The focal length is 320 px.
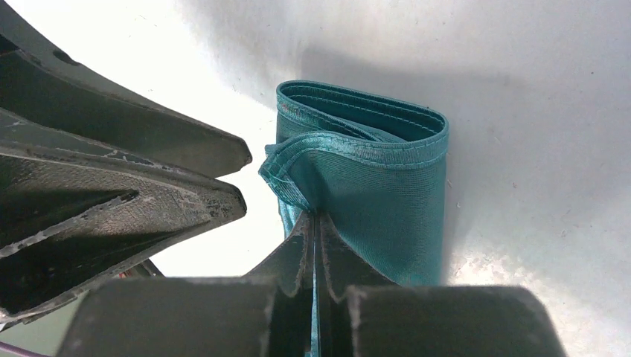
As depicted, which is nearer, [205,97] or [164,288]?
[164,288]

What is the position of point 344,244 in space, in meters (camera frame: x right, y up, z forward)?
(0.008, -0.021, 0.101)

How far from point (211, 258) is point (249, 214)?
0.098 meters

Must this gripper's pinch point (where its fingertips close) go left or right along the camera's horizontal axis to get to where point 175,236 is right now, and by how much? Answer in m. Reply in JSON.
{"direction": "left", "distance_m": 0.050}

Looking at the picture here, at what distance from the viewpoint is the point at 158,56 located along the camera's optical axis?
209mm

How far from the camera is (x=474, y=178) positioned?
111 mm

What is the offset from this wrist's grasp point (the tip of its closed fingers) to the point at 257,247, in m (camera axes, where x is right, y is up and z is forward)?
(-0.041, -0.031, 0.076)

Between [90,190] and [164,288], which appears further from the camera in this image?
[90,190]

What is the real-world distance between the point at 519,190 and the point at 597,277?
0.113 feet

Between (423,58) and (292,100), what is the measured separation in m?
0.052

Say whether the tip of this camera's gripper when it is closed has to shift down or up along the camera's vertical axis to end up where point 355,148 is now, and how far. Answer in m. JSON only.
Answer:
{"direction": "up", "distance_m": 0.027}

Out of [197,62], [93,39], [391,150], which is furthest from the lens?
[93,39]

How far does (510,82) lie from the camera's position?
9.3 centimetres

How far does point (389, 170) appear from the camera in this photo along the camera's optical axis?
0.103 meters

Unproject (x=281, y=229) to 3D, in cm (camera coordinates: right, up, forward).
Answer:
(-2.2, -3.1, 19.7)

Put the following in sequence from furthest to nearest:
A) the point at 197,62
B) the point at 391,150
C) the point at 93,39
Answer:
1. the point at 93,39
2. the point at 197,62
3. the point at 391,150

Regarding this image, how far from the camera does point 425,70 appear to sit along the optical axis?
107 mm

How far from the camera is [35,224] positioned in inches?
3.93

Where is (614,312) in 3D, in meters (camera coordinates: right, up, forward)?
(0.093, -0.042, 0.100)

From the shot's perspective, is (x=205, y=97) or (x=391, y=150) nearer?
(x=391, y=150)

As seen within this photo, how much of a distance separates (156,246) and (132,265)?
0.011m

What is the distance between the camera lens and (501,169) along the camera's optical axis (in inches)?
4.09

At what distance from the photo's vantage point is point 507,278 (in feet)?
0.385

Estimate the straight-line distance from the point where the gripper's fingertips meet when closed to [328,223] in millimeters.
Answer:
27

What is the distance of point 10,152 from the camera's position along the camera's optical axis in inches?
3.26

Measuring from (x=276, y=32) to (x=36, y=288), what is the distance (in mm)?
131

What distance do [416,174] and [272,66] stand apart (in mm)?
86
